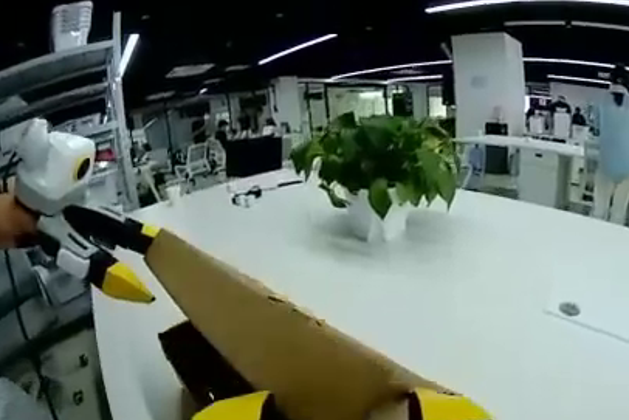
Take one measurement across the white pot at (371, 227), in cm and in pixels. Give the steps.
Physical size ≈ 13.4 cm
Edges: (349, 216), (406, 216)
Size in pixels = 406 - 349 = 57 px
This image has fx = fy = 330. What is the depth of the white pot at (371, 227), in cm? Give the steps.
Depth = focal length · physical size / size in pixels = 330 · 13.4 / 57 = 77.6 cm
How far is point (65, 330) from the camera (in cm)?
166.5
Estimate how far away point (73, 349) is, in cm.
149.2
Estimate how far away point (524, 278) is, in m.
0.534
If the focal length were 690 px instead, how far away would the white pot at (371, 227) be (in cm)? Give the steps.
Depth = focal length · physical size / size in pixels = 690 · 13.4 / 57 = 162.2 cm
